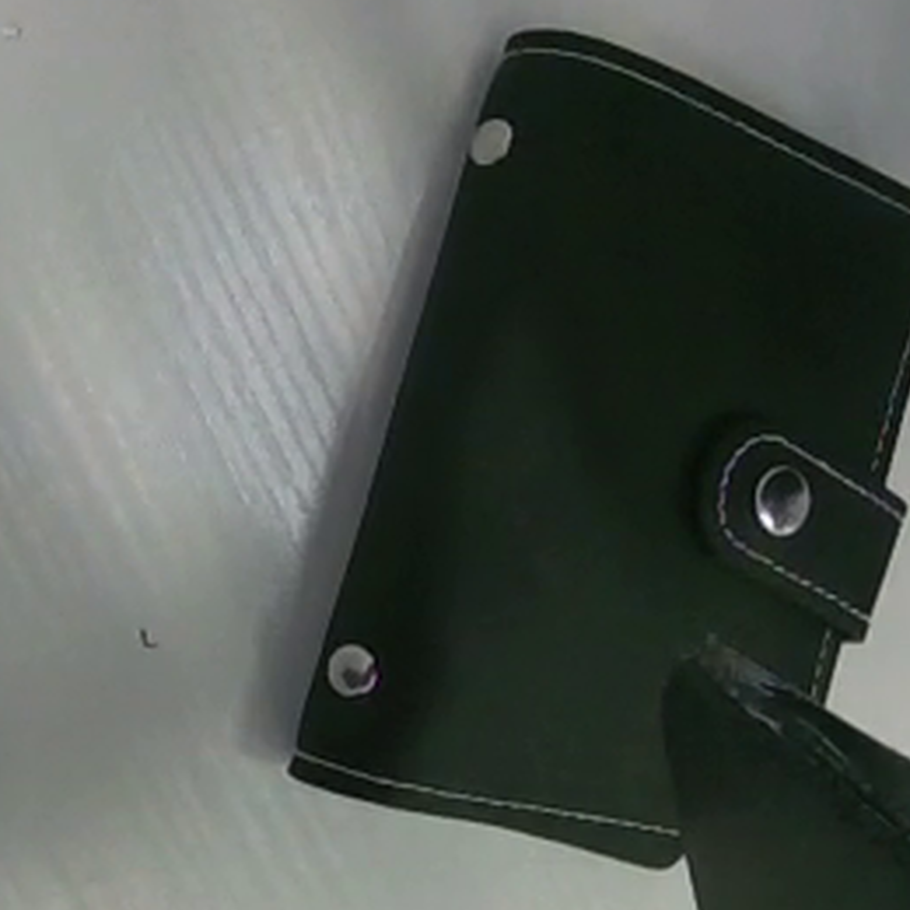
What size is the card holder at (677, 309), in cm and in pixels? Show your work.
Physical span ≈ 10.6 cm
Edge pixels: (537, 835), (751, 109)
Apparent span = √((751 - 537)² + (835 - 109)²) = 757 px
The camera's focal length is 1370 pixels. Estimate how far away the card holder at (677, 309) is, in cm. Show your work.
Depth = focal length × physical span / apparent span = 1370 × 10.6 / 757 = 19.2 cm
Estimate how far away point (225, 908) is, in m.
0.188
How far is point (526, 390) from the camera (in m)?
0.182
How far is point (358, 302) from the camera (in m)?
0.186
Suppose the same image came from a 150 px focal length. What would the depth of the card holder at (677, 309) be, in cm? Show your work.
Depth = focal length × physical span / apparent span = 150 × 10.6 / 757 = 2.1 cm
